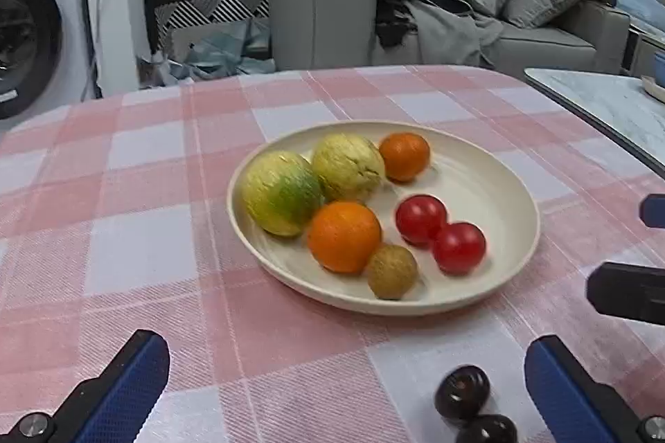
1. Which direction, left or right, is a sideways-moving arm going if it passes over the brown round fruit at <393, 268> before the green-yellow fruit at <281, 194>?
left
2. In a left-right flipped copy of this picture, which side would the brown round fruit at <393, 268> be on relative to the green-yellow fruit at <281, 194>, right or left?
left
